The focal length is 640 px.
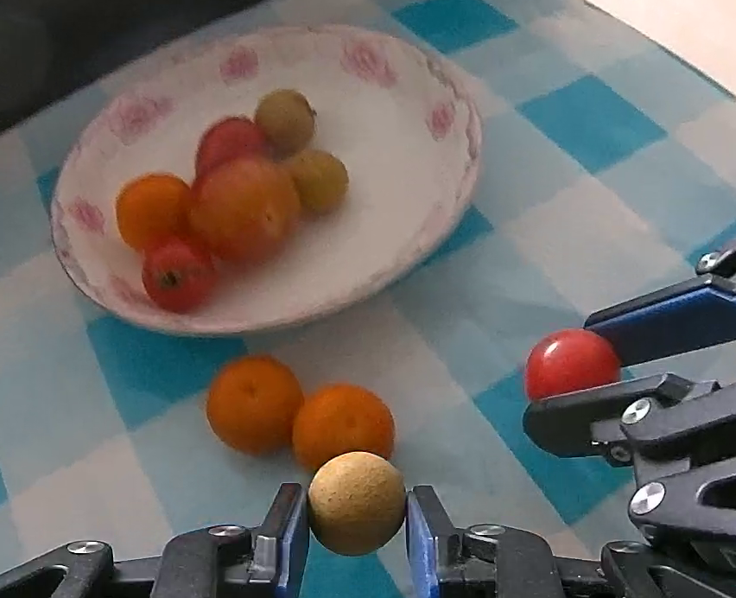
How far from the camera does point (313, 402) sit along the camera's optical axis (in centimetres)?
20.1

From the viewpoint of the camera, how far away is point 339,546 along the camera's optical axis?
145 millimetres

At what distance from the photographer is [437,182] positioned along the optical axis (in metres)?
0.261

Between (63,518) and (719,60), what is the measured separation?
3.274 feet

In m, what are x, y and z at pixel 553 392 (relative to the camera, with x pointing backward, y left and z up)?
(-0.168, -0.050, -0.025)

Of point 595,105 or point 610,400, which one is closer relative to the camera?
point 610,400

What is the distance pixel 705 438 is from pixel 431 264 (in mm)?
160

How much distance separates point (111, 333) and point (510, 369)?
0.160 meters

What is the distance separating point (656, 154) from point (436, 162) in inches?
4.38

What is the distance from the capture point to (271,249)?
24.4 cm

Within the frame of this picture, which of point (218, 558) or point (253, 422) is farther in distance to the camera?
point (253, 422)

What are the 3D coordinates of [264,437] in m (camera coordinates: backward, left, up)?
(-0.203, 0.033, -0.044)

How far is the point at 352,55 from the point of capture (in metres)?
0.305

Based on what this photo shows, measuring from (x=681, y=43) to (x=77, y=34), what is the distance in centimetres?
87.0

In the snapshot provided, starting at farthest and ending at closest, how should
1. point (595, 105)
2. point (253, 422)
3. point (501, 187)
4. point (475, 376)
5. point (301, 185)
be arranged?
1. point (595, 105)
2. point (501, 187)
3. point (301, 185)
4. point (475, 376)
5. point (253, 422)

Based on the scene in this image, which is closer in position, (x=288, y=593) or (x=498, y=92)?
(x=288, y=593)

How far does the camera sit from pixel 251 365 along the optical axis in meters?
0.210

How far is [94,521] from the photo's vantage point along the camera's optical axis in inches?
8.11

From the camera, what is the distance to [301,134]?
0.925 ft

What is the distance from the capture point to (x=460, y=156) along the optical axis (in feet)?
0.832

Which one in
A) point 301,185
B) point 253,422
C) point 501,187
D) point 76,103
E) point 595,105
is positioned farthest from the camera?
point 76,103

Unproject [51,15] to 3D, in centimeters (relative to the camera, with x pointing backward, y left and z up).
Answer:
(-29.9, 17.0, 15.8)

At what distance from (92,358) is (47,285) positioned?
5.2cm
